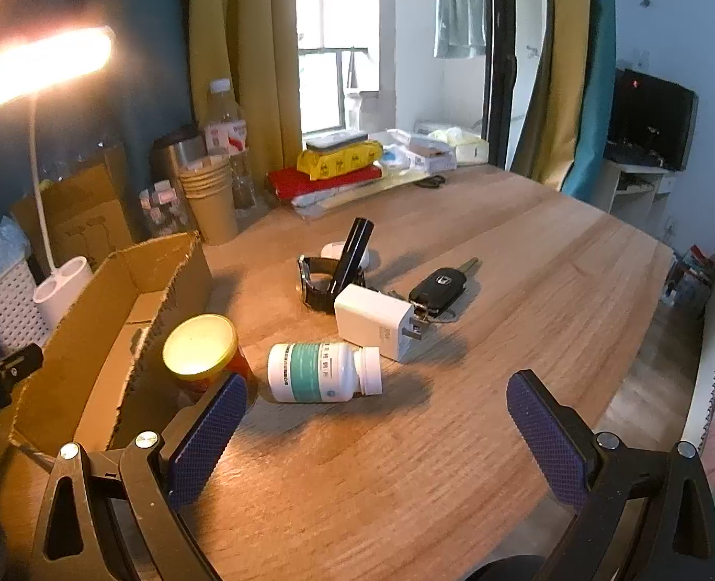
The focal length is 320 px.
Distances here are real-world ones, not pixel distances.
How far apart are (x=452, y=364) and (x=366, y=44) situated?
242.0 centimetres

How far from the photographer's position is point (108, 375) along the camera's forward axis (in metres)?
0.243

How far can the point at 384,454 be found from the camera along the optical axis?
192 millimetres

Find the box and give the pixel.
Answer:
(94,334)

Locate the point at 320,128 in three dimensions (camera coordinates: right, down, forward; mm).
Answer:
(-285, -1199, 2181)

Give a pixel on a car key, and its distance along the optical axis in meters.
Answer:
(439, 287), 0.293 meters

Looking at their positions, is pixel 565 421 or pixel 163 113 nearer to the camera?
pixel 565 421

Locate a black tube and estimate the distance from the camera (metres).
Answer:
(353,255), 0.305 metres

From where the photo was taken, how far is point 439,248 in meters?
0.375

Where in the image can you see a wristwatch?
(319,276)

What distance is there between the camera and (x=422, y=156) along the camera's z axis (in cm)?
55.9

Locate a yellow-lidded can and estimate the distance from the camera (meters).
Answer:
(201, 347), 0.193 meters

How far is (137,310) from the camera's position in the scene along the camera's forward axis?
31.7 cm

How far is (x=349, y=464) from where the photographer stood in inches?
7.40

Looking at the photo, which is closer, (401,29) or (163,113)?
(163,113)

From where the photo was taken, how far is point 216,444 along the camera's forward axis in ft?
0.272

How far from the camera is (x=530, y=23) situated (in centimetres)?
117.4

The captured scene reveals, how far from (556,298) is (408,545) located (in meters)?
0.269

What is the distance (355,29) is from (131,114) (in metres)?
2.194

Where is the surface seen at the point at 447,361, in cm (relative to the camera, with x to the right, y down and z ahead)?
(7.1, 5.7, 24.8)

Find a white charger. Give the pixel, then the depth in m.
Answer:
[376, 321], 0.234 m

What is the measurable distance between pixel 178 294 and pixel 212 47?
381mm

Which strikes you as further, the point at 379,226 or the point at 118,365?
the point at 379,226
